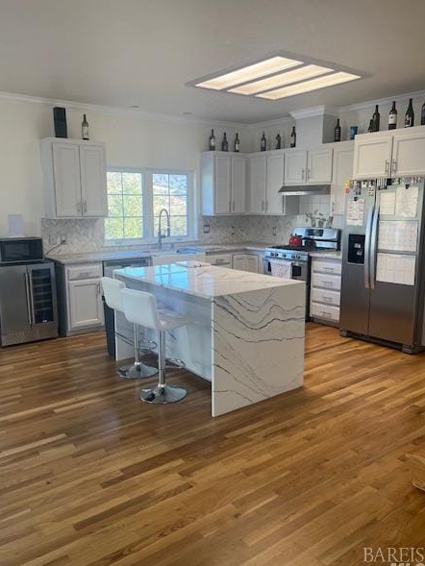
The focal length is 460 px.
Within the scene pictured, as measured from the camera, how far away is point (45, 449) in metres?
3.05

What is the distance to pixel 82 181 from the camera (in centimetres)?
564

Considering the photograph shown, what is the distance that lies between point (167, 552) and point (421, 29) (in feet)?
12.1

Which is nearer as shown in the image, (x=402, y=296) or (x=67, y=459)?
(x=67, y=459)

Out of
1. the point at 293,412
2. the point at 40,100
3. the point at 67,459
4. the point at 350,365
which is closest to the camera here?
the point at 67,459

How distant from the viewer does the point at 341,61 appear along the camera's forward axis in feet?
13.0

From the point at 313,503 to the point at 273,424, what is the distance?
0.89m

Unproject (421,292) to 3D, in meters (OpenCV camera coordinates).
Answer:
(2.16, 0.10, 4.77)

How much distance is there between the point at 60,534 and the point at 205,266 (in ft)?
9.30

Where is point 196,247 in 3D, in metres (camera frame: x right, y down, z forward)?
(-0.23, -0.52, 6.72)

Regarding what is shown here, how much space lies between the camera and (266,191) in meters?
7.05

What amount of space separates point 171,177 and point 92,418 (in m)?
4.32

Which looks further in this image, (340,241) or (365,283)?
(340,241)

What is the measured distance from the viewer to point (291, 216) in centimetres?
705

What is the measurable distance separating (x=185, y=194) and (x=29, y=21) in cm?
404

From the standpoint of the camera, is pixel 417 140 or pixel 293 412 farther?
pixel 417 140

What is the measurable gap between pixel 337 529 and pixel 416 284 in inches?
122

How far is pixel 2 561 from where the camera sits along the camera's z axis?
2.10 m

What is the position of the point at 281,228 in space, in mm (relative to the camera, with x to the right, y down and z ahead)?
(1084, -865, 7267)

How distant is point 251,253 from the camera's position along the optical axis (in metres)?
6.96

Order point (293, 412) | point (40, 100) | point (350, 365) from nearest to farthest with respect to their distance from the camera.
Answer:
point (293, 412), point (350, 365), point (40, 100)

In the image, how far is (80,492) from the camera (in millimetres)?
2593

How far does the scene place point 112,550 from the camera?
85.0 inches
